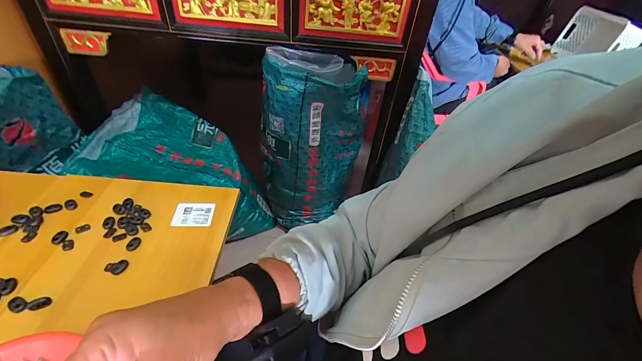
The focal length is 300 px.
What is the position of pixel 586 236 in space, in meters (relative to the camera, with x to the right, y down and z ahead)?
(0.128, 0.027, 0.143)

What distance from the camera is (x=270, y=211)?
108.0 centimetres

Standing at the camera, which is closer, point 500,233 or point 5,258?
point 500,233

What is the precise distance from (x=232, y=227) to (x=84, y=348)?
0.788 meters

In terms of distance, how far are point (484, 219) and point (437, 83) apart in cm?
102.5

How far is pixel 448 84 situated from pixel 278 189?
2.398 feet

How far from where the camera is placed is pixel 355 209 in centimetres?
34.9

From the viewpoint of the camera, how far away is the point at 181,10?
0.688 metres

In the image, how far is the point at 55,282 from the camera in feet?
1.232

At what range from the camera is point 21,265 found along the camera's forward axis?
383 millimetres

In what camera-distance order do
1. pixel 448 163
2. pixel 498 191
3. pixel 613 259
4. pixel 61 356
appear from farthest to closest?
1. pixel 61 356
2. pixel 448 163
3. pixel 498 191
4. pixel 613 259

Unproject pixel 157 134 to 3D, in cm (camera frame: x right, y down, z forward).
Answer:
(-51.4, -14.6, 94.0)

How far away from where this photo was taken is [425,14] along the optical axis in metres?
0.644

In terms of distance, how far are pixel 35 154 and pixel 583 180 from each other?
976mm

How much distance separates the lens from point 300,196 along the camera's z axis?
974mm

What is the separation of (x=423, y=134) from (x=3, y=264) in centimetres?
79.0

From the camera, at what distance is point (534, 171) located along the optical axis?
172 millimetres

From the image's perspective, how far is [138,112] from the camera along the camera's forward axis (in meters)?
0.962

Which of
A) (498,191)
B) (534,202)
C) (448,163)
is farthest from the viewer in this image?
(448,163)

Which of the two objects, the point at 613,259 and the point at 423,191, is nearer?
the point at 613,259

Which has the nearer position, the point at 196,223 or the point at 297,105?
the point at 196,223

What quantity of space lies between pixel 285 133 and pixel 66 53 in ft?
1.888

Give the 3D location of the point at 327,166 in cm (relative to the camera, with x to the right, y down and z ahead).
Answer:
(2.1, -4.3, 90.3)
